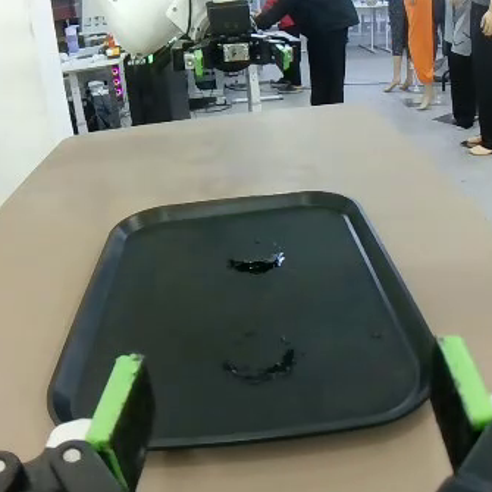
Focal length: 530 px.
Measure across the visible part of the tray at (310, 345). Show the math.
Real span ≈ 26.5 cm
Edges: (68, 338), (413, 302)
Span in pixels = sqrt((413 - 68)^2 + (338 - 302)^2) = 347 px
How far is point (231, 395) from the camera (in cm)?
32.9
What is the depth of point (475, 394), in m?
0.105
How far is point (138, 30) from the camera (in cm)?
72.2
